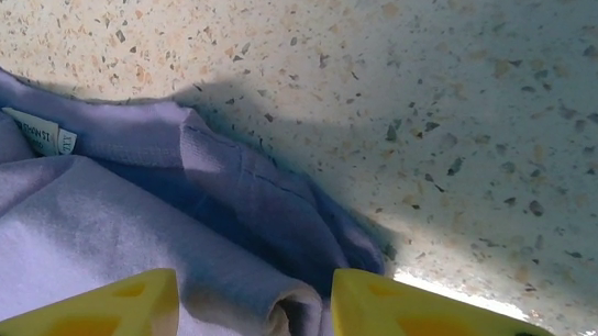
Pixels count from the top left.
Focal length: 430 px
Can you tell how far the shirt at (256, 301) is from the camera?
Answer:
About 9.3 cm
